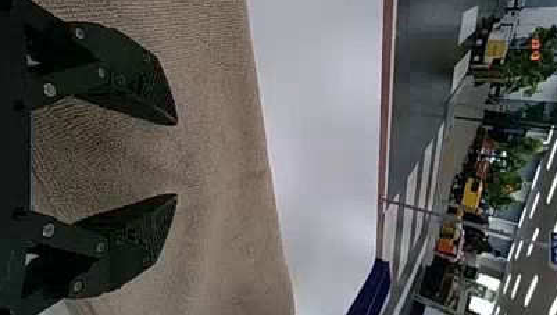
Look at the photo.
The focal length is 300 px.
Next, the distance between the cloth at (224, 133) and the point at (131, 125). Use m. 0.07
Estimate how far from the lens the point at (495, 213) is. Use m. 8.60
Depth estimate for the point at (521, 189), please. Use m. 8.33
